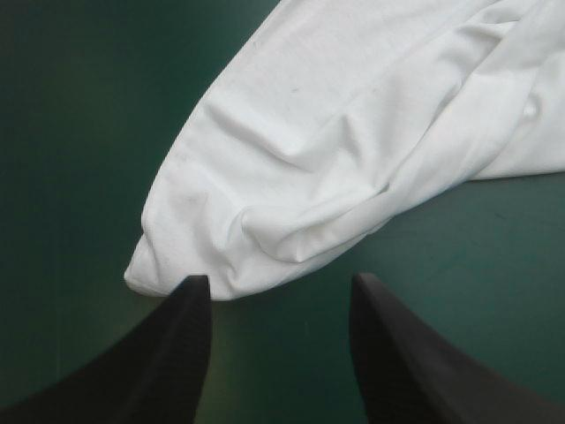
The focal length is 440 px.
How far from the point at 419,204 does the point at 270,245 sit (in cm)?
10.4

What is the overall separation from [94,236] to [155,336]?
263 millimetres

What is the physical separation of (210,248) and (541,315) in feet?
0.705

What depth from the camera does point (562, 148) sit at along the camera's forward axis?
287mm

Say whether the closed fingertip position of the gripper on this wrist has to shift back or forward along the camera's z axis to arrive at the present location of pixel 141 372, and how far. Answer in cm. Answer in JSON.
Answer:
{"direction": "back", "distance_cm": 4.8}

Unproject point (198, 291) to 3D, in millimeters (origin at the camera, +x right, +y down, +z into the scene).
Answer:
(-19, 24, 104)

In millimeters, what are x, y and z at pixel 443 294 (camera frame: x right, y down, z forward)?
(106, 67, 284)

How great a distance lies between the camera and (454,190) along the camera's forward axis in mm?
293

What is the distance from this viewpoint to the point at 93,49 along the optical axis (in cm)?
34.6

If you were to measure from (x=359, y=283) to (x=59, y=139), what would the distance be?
11.92 inches

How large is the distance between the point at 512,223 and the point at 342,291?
0.118 m

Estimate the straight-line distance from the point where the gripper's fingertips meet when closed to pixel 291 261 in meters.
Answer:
0.175

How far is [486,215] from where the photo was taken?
0.944 feet

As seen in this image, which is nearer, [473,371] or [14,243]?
[473,371]

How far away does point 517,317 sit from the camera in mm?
276

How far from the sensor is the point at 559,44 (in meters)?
0.298

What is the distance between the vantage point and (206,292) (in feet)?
0.361

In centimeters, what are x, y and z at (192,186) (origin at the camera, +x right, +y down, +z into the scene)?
(-6.2, -0.3, 31.5)

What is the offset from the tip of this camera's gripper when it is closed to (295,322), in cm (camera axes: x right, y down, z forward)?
(0.9, 5.7, 17.3)

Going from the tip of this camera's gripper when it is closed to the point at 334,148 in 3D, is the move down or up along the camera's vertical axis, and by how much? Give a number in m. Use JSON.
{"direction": "up", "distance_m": 0.059}

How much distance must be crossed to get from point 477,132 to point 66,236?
300 millimetres

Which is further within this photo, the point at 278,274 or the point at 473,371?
the point at 278,274

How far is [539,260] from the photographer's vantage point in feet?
0.917

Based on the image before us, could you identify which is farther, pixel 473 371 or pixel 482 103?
pixel 482 103

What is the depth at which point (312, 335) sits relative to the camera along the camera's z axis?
0.291 metres
